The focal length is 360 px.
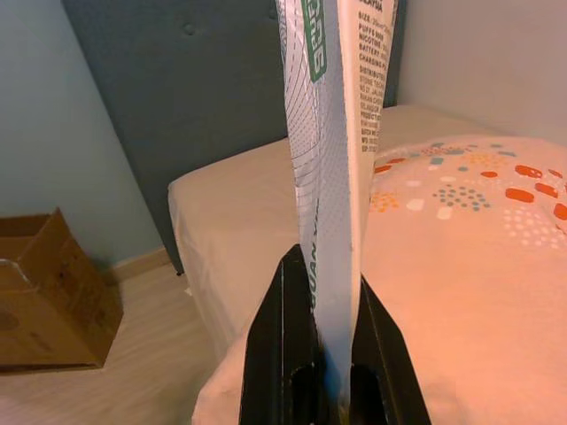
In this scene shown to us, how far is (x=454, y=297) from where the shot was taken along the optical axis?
0.329m

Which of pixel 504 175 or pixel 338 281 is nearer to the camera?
pixel 338 281

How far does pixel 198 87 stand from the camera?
0.906 metres

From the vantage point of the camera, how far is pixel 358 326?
7.1 cm

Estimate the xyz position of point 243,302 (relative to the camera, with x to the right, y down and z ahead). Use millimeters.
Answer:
(-67, 152, 580)

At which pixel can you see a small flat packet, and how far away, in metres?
(327, 159), 0.067 metres

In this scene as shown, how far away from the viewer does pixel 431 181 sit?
0.472m

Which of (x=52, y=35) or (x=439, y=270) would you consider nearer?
(x=439, y=270)

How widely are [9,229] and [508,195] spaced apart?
1.032 m

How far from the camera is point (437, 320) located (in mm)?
317

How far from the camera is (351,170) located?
0.198 ft

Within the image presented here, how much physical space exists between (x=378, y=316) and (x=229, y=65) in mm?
938

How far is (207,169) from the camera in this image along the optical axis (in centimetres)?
99.2

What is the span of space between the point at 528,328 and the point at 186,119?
847 millimetres

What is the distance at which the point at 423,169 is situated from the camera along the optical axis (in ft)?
1.671

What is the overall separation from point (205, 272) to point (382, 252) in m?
0.396

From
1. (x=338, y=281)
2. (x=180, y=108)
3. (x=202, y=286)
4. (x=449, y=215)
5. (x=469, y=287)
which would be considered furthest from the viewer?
(x=180, y=108)

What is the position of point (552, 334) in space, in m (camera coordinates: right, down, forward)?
(0.216, 0.102, 0.292)
